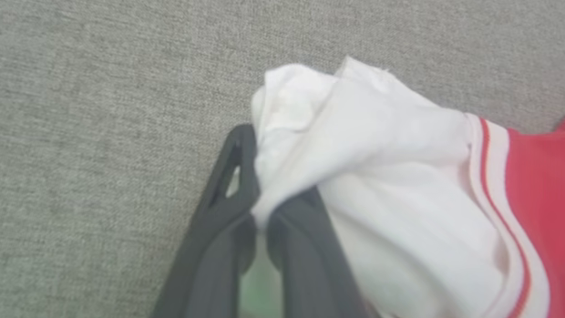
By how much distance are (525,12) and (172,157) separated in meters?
0.21

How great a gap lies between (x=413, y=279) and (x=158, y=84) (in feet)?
0.35

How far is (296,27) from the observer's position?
18.6 centimetres

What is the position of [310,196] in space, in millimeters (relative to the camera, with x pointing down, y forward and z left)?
(7, 85, -5)

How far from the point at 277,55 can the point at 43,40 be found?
0.09 m

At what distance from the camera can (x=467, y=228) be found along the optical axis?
115 mm

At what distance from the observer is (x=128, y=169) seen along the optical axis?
14.8cm

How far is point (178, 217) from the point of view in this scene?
14.9 cm

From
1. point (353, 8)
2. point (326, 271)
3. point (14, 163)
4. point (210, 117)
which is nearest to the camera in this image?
point (326, 271)

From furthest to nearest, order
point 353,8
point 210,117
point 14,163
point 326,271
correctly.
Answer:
point 353,8
point 210,117
point 14,163
point 326,271

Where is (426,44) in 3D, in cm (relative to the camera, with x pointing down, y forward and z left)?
(-5.4, 20.5, -6.8)

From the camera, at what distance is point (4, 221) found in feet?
0.44

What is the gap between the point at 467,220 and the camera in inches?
4.53

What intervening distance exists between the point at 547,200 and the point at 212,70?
14.3 centimetres

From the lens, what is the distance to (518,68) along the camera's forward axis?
0.22m

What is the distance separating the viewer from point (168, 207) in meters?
0.15

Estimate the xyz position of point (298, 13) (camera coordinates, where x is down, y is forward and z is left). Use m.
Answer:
(-0.064, 0.189, -0.007)

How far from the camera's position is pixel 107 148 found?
14.7 centimetres

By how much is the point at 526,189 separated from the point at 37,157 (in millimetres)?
179

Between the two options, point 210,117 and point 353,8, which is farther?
point 353,8

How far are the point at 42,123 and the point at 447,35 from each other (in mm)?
180

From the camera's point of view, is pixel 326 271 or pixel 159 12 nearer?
pixel 326 271

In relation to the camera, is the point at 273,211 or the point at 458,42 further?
the point at 458,42
